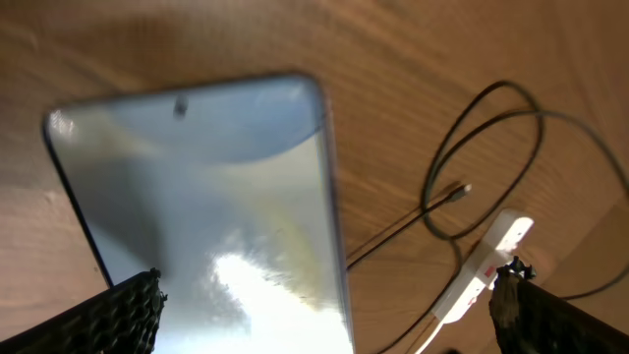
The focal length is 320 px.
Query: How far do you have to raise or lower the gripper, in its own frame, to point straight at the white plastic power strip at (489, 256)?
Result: Down: 22.2cm
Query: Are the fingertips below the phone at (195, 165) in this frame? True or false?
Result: True
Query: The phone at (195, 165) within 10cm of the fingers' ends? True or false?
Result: False
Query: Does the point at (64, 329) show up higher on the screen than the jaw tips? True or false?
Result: False
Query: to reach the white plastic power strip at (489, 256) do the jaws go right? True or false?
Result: True
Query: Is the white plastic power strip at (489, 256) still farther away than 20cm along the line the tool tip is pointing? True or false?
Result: True
